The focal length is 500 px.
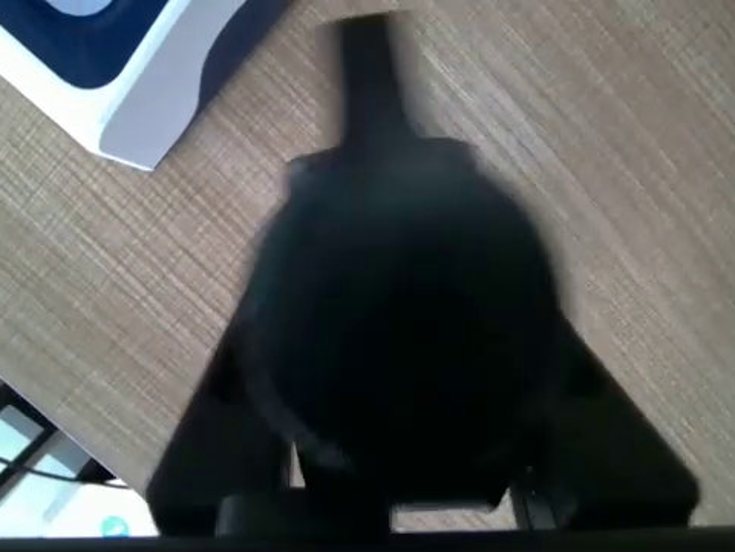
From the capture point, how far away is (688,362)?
0.185 m

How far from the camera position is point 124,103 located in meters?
0.124

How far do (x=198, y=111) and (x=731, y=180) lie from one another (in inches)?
7.10

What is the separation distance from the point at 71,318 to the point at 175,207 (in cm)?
5.6

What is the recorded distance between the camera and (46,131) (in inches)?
6.44

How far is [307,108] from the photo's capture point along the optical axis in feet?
0.547

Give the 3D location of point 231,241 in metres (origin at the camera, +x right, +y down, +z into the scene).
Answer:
(-0.047, -0.012, 0.172)

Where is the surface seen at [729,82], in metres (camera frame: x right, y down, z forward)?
(0.119, -0.064, 0.171)

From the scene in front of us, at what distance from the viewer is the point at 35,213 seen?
0.550ft

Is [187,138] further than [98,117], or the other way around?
[187,138]

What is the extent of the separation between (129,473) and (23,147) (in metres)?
0.123

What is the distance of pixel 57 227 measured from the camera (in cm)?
16.9

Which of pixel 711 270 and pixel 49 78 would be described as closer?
pixel 49 78

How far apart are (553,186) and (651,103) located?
4.1 centimetres

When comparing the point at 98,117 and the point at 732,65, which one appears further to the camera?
the point at 732,65

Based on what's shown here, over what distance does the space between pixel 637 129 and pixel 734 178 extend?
0.122ft

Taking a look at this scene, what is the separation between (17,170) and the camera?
0.541 ft

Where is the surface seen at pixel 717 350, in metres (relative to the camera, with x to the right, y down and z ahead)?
(0.124, 0.026, 0.185)

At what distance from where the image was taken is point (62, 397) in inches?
7.01

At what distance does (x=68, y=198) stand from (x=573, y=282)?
0.178 meters

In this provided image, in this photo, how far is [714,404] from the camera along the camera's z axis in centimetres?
18.8
